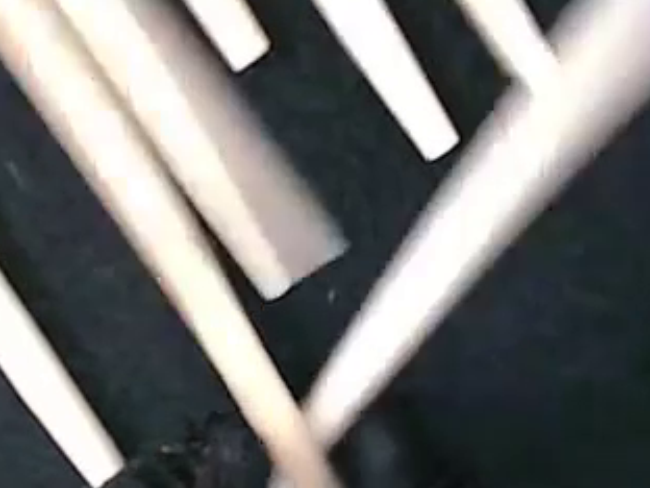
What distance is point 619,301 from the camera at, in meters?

0.120

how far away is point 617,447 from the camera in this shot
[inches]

5.0

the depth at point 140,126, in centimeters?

11.2

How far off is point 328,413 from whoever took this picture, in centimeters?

12.3

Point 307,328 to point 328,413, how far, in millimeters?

12

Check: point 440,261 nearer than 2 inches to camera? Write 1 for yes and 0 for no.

0

